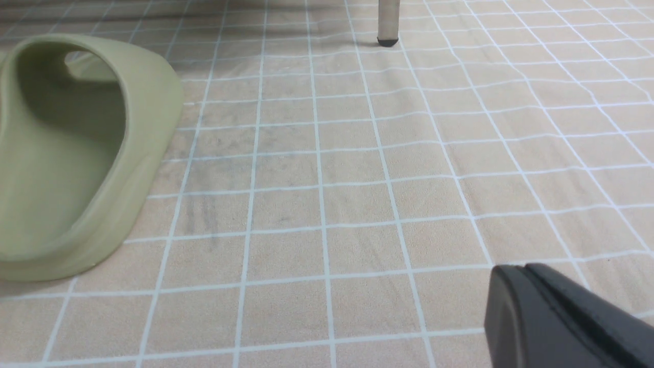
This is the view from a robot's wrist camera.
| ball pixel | can't see any ball |
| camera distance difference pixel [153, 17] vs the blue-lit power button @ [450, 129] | blue-lit power button not found |
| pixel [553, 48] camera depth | 46.5 cm |
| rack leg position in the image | [389, 20] |
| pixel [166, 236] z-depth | 30.1 cm |
